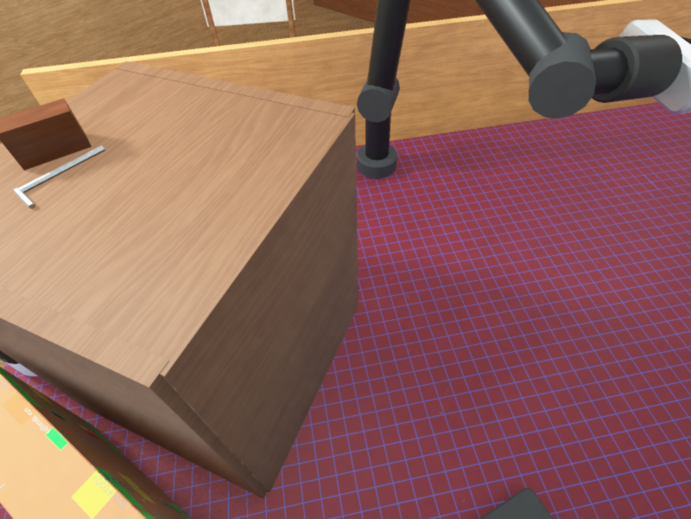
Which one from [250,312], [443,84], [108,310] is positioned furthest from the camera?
[443,84]

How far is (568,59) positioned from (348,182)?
0.800ft

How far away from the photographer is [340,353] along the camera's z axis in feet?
1.930

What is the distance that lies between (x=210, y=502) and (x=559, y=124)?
0.956 meters

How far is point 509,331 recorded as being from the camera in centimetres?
60.1

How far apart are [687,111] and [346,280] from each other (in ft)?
1.435

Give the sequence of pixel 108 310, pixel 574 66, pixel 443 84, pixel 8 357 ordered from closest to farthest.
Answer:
pixel 108 310 → pixel 574 66 → pixel 8 357 → pixel 443 84

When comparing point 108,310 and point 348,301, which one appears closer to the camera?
point 108,310

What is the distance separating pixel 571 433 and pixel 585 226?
0.373m

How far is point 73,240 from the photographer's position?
0.961ft

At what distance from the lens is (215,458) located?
1.180ft

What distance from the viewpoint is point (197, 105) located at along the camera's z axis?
1.312 feet

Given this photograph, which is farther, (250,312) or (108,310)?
(250,312)

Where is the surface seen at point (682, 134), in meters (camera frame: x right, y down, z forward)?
(0.713, -0.264, 0.878)

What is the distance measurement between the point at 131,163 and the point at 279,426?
29.4cm

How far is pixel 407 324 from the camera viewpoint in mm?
613

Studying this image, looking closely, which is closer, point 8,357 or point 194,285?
point 194,285

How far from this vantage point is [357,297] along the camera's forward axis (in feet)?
1.997

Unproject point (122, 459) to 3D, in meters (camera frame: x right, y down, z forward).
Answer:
(-0.249, 0.223, 0.464)

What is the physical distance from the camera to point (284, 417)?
449mm

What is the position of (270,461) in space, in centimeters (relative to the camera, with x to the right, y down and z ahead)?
(-8.1, 21.8, 44.9)

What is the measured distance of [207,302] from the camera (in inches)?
10.07

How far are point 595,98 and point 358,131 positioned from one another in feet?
1.920
